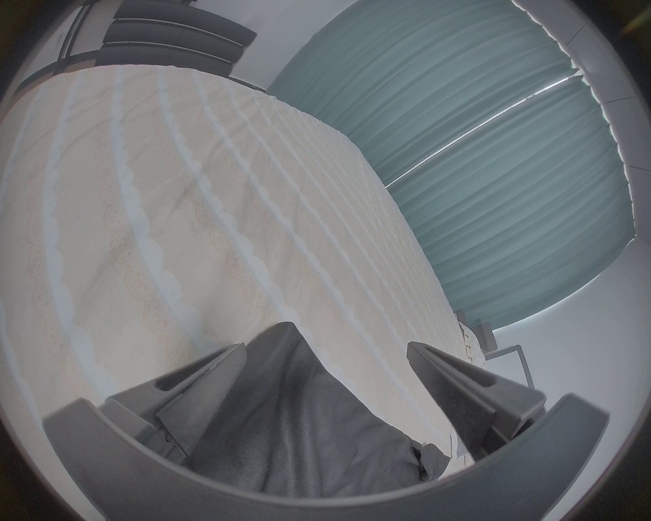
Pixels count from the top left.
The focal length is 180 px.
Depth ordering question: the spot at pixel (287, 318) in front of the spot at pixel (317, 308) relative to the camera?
yes
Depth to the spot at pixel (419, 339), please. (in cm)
39.4
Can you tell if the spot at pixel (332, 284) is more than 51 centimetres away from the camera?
no
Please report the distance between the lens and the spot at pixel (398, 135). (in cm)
109.1
